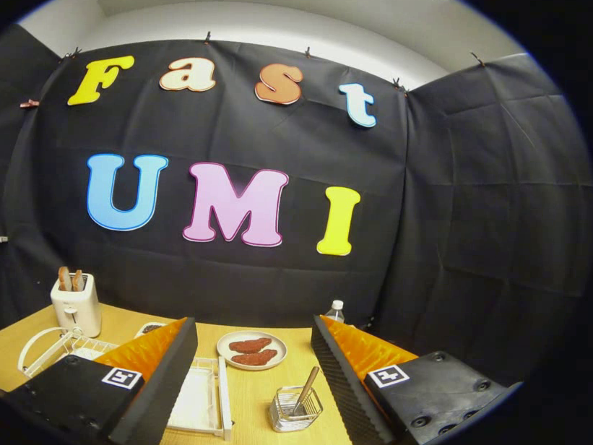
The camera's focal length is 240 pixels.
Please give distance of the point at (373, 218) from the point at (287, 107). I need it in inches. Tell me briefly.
My estimate is 25.1 inches.
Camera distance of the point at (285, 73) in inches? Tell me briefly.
32.9 inches, roughly.
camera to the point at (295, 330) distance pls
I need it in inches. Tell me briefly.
28.2 inches.
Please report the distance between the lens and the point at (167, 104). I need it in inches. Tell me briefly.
It's roughly 26.6 inches from the lens.
